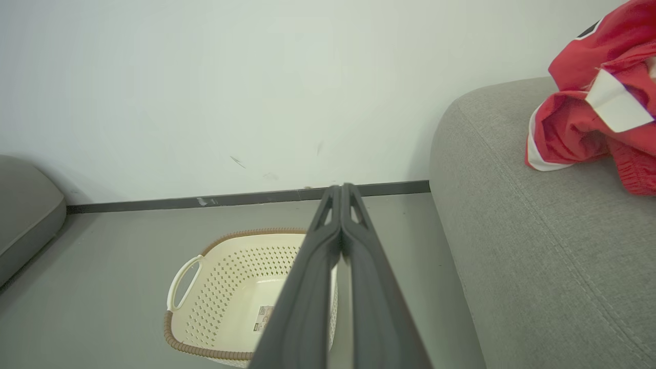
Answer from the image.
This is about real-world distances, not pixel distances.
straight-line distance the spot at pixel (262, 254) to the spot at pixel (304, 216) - 22cm.
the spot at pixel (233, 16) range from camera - 51cm.
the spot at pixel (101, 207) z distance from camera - 98cm.
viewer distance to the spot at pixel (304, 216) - 77cm.
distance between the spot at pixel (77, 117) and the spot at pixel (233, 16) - 61cm.
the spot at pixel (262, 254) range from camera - 58cm.
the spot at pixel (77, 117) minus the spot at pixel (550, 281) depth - 50cm.
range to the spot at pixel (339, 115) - 62cm.
